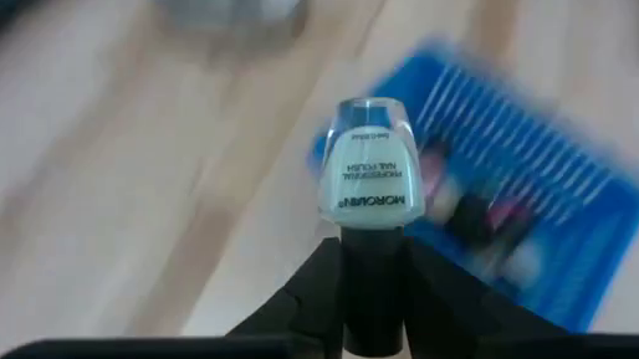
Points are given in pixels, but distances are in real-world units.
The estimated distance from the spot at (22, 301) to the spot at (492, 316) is 23.8 cm.
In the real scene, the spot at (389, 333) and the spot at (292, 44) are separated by 26.3 cm, point to point.
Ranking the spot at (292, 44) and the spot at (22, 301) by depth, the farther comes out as the spot at (292, 44).
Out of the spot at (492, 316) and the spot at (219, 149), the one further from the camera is the spot at (219, 149).
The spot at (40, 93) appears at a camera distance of 27.2 cm.
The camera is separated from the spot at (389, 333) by 8.5 cm.
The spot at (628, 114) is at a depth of 29.4 cm.
